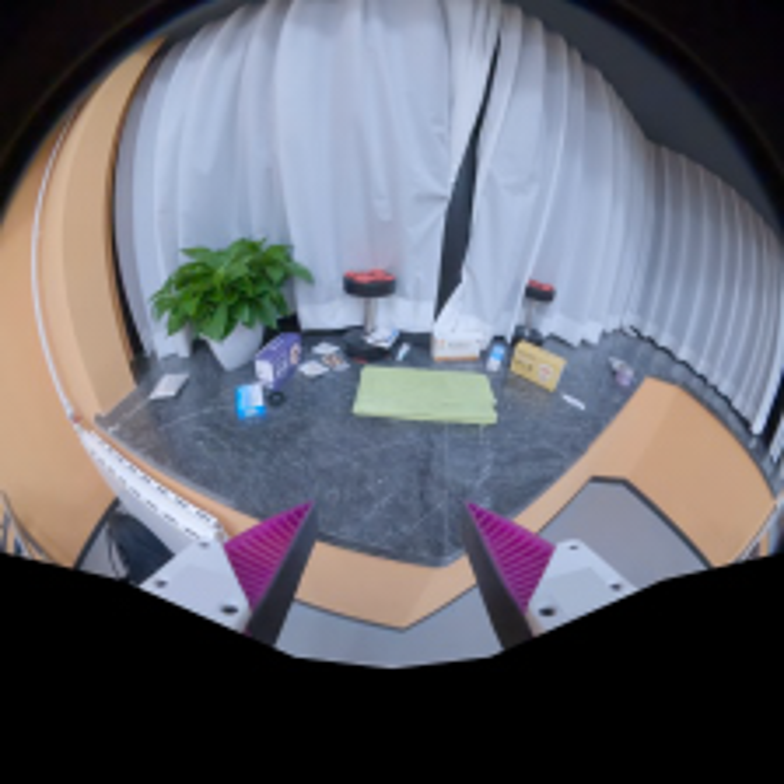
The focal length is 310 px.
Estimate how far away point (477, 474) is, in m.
0.618
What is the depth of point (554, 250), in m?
0.982
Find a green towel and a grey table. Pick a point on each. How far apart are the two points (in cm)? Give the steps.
Green towel: pixel (428, 400), depth ≈ 79.5 cm
Grey table: pixel (351, 474), depth ≈ 60.1 cm
Offset across the image ≈ 22.7 cm
Depth offset = 79.5 - 60.1 = 19.4 cm
Distance = √(offset across the image² + depth offset²) = √(22.7² + 19.4²) = 29.9 cm
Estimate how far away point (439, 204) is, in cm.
77.0
